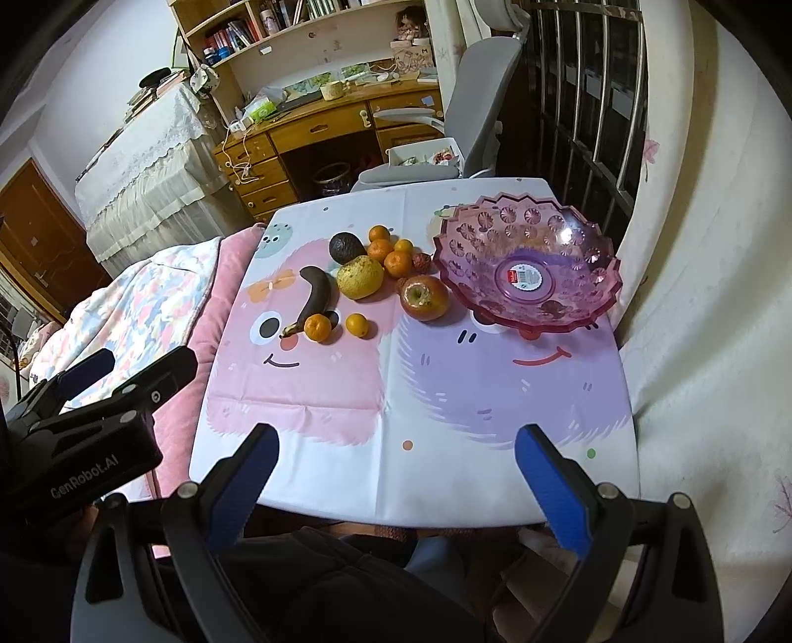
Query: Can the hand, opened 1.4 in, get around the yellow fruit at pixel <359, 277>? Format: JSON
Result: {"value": false}
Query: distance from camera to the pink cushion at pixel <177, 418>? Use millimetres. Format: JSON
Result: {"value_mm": 590}
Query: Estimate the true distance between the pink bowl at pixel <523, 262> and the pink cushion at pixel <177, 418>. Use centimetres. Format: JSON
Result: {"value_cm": 83.0}
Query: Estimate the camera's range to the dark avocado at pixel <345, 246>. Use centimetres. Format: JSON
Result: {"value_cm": 48.3}
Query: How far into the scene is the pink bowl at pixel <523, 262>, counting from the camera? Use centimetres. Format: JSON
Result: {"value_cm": 44.9}
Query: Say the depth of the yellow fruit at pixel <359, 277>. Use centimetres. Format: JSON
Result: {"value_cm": 43.3}
